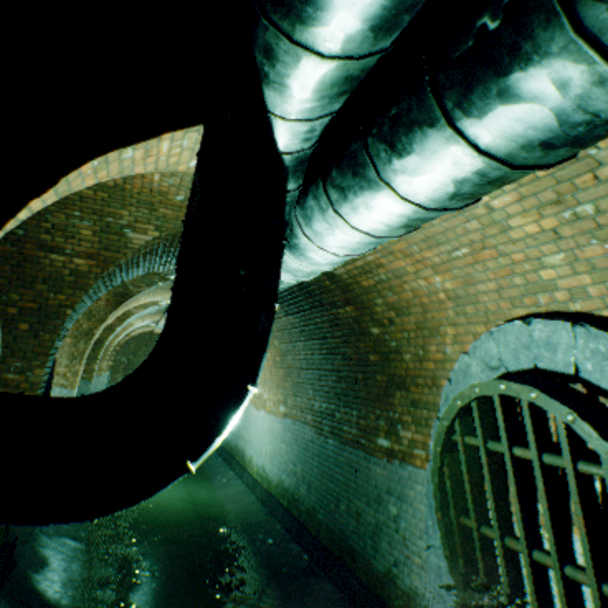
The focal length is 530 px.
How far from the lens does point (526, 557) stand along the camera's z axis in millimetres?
4248

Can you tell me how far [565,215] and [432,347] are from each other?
105 inches

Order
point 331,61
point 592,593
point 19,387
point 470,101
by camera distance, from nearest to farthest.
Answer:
point 470,101 < point 331,61 < point 592,593 < point 19,387

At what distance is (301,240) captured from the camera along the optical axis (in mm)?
3199

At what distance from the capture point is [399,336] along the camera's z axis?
21.7ft

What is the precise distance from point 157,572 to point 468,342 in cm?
617

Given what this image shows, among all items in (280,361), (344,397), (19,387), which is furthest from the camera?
(280,361)

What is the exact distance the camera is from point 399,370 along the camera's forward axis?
690 centimetres

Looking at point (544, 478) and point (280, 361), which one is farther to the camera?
point (280, 361)

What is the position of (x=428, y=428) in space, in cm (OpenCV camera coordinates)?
(137, 137, 634)

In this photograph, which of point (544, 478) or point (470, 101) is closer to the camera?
point (470, 101)

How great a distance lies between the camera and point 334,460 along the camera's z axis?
8897 millimetres

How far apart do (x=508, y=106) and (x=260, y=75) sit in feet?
3.25

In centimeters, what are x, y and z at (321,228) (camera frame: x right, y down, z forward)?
(8, -42, 289)

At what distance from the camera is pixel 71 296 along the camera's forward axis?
6528mm

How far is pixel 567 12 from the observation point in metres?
1.19

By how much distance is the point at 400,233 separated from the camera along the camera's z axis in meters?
2.66

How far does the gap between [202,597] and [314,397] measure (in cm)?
368

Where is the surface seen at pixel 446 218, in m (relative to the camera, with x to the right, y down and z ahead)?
(1.15, -0.72, 4.44)

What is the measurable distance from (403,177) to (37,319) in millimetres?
5927

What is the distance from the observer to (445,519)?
17.1 feet

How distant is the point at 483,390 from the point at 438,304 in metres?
1.34

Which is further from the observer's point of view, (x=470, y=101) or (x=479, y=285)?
(x=479, y=285)
